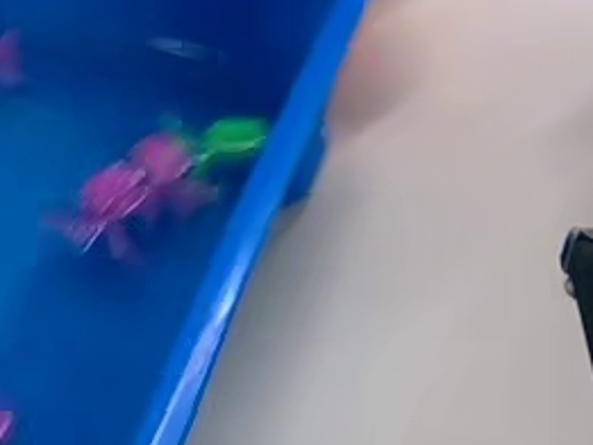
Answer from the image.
<question>Estimate how far from the lens the spot at pixel [87, 232] is. (Unit: millimeters)</question>
<answer>288</answer>
<question>What's the 3D distance the spot at pixel [3, 87] to the spot at pixel [407, 103], in millimeters?</question>
<answer>168</answer>
<question>How far into the scene is the spot at pixel [407, 103], counting from the camera, in millimeters?</question>
<answer>393</answer>
<question>Need to know the nearer one: the spot at pixel [346, 160] or the spot at pixel [55, 210].</question>
<answer>spot at pixel [55, 210]</answer>
<question>Estimate depth: the spot at pixel [426, 89]. (Unit: millimeters)</question>
<answer>402</answer>
<question>Need depth of the spot at pixel [187, 239] from the camera. (Unit: millimeters)</question>
<answer>296</answer>
<question>Can you tell how far the spot at pixel [3, 87] is from the camera, in millimeters?</question>
<answer>337</answer>
